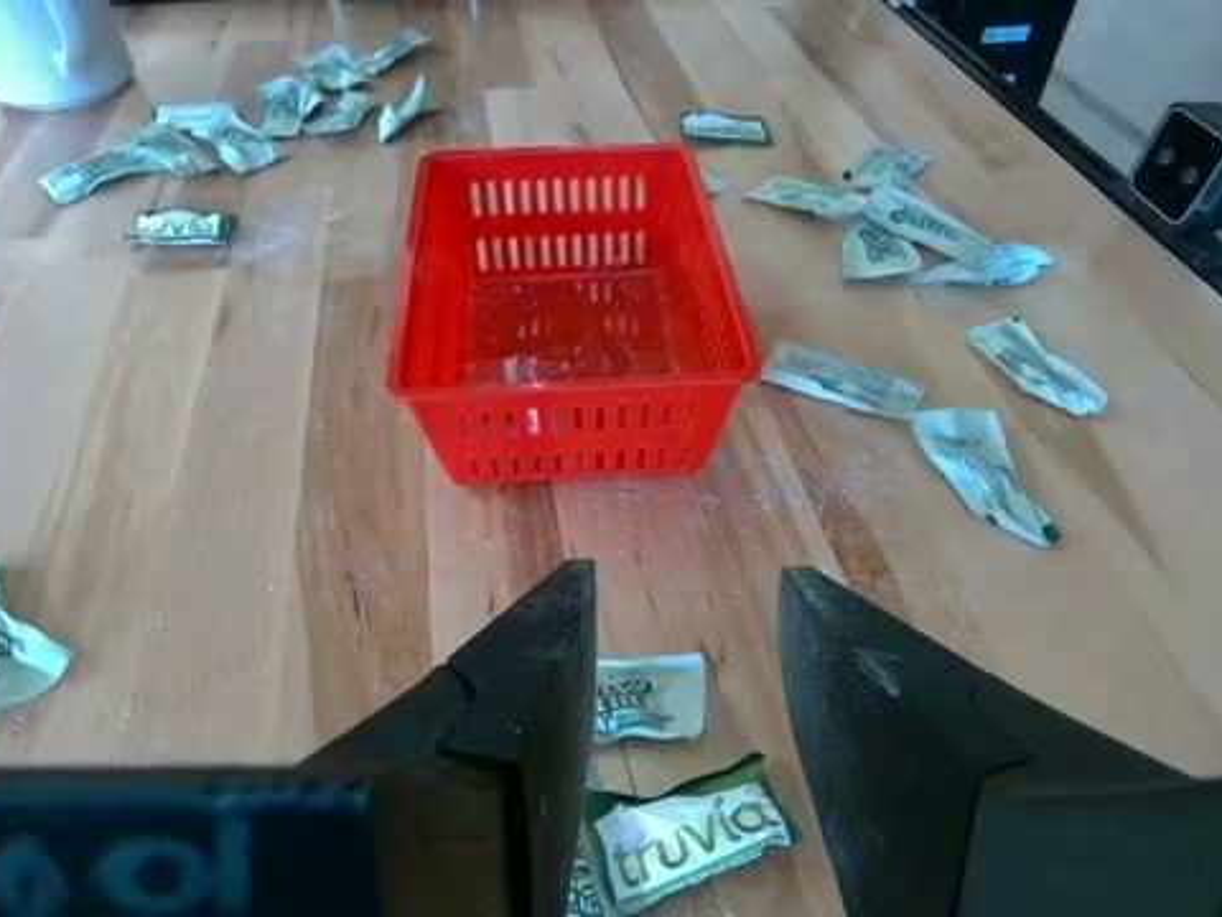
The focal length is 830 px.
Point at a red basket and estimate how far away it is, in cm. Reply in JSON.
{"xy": [571, 360], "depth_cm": 33.7}
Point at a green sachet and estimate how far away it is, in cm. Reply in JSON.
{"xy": [678, 839], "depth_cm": 20.3}
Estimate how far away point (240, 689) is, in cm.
24.0
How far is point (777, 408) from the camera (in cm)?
32.1
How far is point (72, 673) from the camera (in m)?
0.243
